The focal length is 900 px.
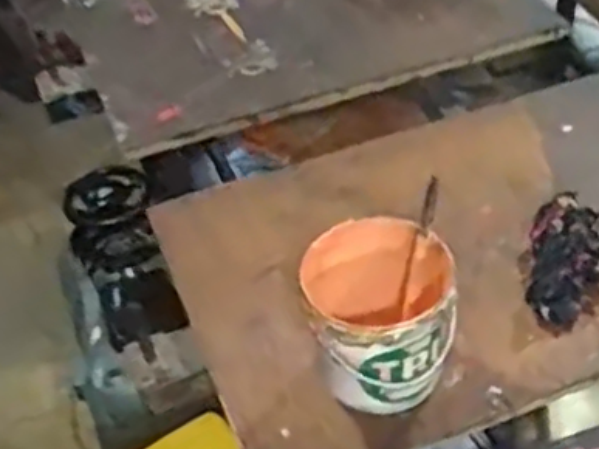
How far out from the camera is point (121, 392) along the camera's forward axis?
1674 mm

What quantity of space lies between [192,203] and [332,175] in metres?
0.161

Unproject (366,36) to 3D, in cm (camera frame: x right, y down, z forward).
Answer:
(9.6, -26.6, 129.9)

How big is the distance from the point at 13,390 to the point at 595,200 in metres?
1.414

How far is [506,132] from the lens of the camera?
3.169ft

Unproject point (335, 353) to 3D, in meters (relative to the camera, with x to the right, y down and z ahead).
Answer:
(0.028, 0.103, 0.710)

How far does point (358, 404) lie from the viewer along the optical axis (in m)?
0.782

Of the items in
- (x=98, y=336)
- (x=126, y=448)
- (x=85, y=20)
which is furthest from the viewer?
(x=98, y=336)

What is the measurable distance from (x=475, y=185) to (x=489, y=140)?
51 millimetres

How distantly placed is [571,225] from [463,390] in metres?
0.206

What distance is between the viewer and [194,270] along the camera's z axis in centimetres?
92.6

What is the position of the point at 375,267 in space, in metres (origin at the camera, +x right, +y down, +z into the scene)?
(0.067, 0.038, 0.796)

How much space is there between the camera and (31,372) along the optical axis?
2034mm

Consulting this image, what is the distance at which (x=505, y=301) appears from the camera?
2.793ft

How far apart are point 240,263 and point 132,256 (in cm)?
106.4

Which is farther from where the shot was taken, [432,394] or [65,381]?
[65,381]

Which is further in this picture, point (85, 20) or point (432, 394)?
point (85, 20)

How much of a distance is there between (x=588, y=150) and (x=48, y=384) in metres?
1.364

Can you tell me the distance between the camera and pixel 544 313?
82.6 cm

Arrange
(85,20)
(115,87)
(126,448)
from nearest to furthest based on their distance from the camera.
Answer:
(115,87)
(85,20)
(126,448)

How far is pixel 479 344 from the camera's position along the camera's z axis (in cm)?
82.6

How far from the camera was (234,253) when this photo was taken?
939mm

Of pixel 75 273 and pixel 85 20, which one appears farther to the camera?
pixel 75 273
